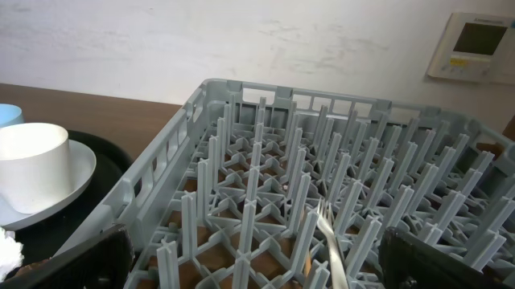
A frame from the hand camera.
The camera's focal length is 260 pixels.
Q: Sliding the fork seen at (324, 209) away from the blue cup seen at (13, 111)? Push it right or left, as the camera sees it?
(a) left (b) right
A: b
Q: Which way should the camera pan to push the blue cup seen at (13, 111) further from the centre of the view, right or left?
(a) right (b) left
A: a
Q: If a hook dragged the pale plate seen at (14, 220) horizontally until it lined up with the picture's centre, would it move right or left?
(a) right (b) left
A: a
